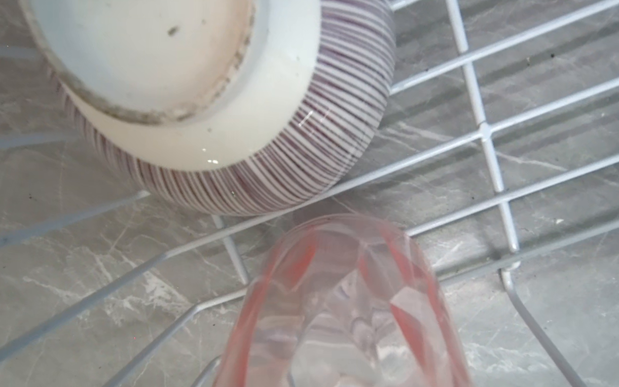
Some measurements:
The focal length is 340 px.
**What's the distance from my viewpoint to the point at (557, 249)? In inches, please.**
Approx. 6.0 inches

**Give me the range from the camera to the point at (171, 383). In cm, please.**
Approx. 18.9 centimetres

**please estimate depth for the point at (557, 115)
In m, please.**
Approx. 0.143 metres

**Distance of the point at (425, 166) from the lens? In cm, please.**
Approx. 15.4 centimetres

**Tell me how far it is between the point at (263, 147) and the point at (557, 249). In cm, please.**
Approx. 14.9 centimetres

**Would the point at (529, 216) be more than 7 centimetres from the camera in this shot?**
Yes

